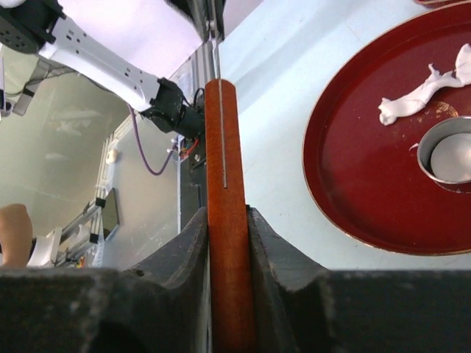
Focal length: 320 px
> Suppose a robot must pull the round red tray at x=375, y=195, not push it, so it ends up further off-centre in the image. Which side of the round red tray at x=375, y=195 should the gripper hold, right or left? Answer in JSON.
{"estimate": "right"}
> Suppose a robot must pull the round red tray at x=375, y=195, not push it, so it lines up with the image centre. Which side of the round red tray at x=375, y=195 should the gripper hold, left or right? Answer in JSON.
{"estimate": "left"}
